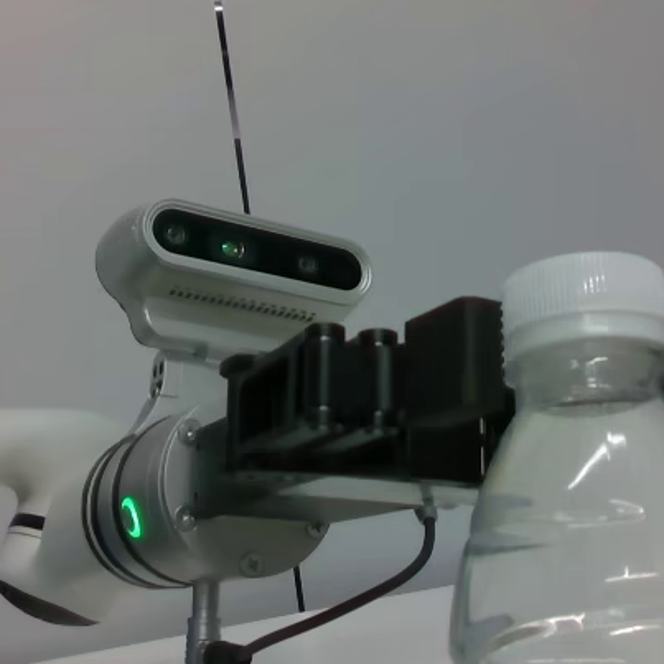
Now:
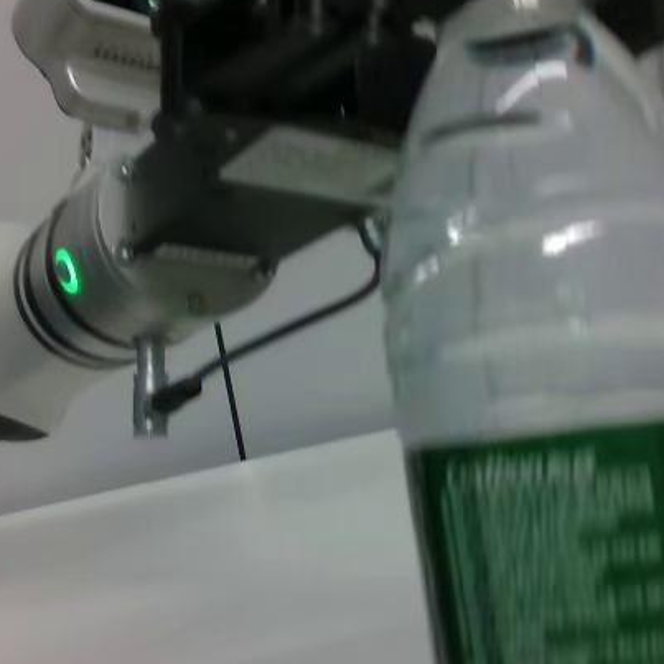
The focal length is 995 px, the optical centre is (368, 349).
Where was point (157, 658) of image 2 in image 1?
out of view
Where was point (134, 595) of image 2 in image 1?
out of view
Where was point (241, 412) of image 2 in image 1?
[294, 569]
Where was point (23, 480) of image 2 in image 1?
[78, 630]
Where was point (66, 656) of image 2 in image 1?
out of view
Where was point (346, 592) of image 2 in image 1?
out of view
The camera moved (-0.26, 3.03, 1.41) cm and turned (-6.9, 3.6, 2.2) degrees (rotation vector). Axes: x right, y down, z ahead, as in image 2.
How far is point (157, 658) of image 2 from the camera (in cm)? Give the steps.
In image 1: out of view, so can't triangulate
Estimated depth: about 50.7 cm
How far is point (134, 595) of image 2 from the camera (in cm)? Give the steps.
In image 1: out of view, so can't triangulate
Estimated depth: about 57.1 cm
